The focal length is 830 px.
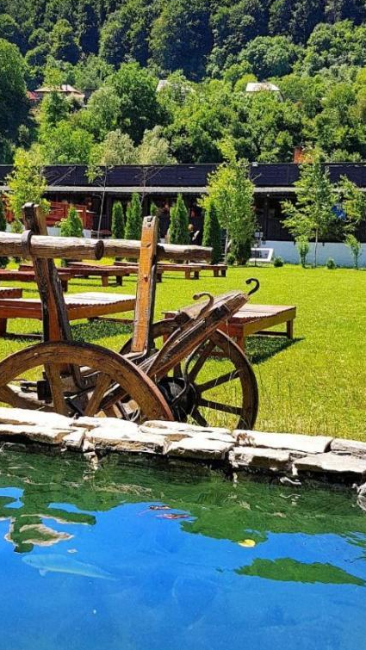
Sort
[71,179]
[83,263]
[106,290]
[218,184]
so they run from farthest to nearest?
1. [71,179]
2. [218,184]
3. [83,263]
4. [106,290]

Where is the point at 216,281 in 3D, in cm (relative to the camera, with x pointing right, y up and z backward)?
(97, 128, -2428)

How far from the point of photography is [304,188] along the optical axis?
4162cm

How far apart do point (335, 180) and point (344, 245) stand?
16.2 ft

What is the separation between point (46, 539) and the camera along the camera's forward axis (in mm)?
3905

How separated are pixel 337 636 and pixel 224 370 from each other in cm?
644

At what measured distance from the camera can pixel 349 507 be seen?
164 inches

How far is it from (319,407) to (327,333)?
579 centimetres

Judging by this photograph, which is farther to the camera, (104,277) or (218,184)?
(218,184)

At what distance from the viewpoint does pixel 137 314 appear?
5.68m

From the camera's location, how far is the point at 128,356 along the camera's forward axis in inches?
216

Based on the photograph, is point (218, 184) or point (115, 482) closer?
point (115, 482)

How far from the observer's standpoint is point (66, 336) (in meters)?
5.15

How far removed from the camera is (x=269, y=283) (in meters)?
24.7

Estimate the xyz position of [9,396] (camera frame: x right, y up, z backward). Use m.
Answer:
(-1.21, -0.50, -5.83)

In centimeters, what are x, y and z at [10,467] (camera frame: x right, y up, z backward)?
(-98, -81, -475)

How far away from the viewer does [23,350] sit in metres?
5.11

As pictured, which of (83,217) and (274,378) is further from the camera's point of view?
(83,217)

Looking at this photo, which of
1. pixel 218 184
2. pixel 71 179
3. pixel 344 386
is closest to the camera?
pixel 344 386

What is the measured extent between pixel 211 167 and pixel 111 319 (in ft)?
116

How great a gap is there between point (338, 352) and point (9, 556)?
8165 millimetres

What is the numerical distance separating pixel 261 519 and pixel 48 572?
112 cm

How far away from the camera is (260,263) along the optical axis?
37.7 m
